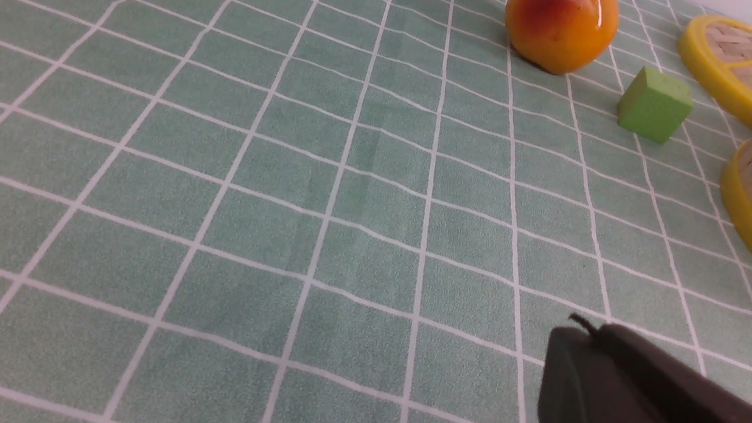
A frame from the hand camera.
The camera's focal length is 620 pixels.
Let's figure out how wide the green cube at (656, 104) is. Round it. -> roughly 5 cm
